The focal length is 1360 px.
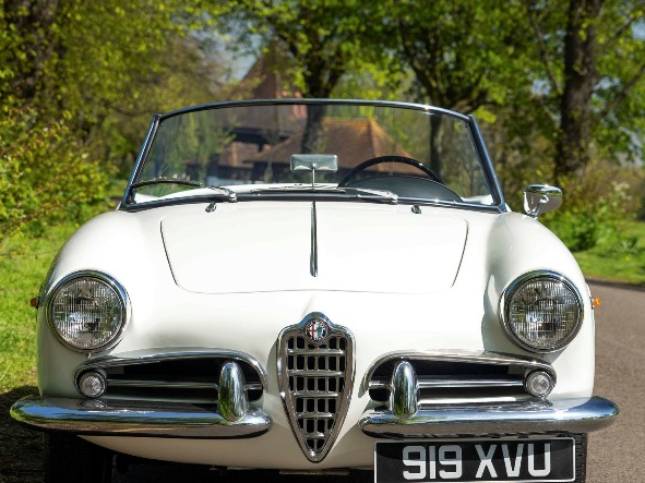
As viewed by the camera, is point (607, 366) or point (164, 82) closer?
point (607, 366)

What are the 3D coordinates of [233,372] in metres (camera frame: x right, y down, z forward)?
(-0.28, 0.42, 4.32)

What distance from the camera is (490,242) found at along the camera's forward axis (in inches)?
196

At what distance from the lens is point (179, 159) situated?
630cm

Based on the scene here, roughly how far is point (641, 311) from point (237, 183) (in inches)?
359

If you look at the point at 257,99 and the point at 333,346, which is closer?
the point at 333,346

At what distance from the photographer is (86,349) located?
14.7 ft

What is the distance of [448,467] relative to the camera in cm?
442

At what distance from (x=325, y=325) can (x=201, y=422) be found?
50 cm

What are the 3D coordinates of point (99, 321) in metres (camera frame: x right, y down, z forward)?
(-0.74, 0.27, 4.53)

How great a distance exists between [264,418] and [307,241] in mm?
812

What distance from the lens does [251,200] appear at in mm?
5572

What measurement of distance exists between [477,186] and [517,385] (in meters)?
1.75

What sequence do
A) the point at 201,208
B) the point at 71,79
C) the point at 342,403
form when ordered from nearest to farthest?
the point at 342,403 → the point at 201,208 → the point at 71,79

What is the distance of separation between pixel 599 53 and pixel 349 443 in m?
30.1

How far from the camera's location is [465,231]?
5148 mm

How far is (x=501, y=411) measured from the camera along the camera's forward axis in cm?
442

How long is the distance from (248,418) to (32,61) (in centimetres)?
1882

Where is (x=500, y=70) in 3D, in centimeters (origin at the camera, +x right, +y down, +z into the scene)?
(528, -508, 4060)

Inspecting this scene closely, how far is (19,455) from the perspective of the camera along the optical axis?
19.7 ft

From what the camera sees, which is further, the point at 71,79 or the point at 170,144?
the point at 71,79

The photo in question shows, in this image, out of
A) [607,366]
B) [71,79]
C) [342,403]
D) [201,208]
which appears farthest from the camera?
[71,79]

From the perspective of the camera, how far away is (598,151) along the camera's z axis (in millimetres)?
37190
